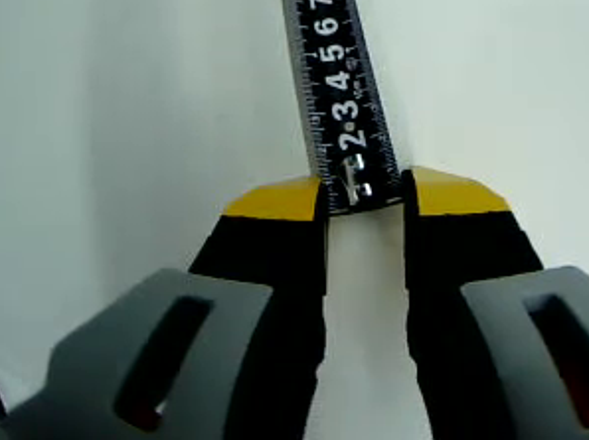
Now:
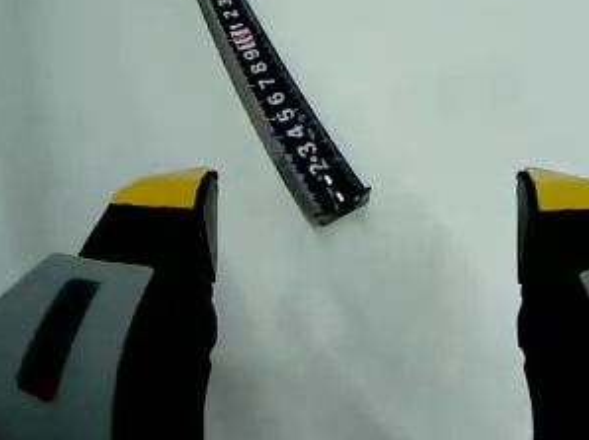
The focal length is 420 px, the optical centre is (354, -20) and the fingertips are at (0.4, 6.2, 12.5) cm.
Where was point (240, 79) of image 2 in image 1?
out of view
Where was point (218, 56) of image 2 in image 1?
out of view
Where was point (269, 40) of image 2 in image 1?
out of view
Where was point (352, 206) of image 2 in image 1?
[379, 206]
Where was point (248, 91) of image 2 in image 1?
[292, 6]
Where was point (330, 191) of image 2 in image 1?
[354, 181]
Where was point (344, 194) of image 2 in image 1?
[374, 188]
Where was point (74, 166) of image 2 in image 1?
[92, 62]
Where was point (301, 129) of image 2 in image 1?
[346, 79]
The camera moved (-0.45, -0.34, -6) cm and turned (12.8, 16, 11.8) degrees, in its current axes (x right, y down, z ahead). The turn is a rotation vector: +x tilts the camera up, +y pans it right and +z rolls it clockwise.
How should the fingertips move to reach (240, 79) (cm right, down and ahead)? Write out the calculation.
In image 1: out of view, so can't triangulate
Estimated depth ≈ 20.7 cm
Right of the camera ≈ -5.9 cm
Down from the camera ≈ 5.1 cm
From the fingertips = (right, down, depth) - fingertips = (-5.9, 5.1, 20.7) - (0.4, 6.2, 12.5) = (-6.3, -1.1, 8.2) cm
Between the fingers? no
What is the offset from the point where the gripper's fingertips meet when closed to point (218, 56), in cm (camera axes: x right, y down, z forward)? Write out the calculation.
In image 1: out of view, so can't triangulate
Estimated depth ≈ 21.8 cm
Right of the camera ≈ -7.4 cm
Down from the camera ≈ 4.1 cm
From the fingertips = (right, down, depth) - fingertips = (-7.4, 4.1, 21.8) - (0.4, 6.2, 12.5) = (-7.8, -2.1, 9.3) cm
Between the fingers? no
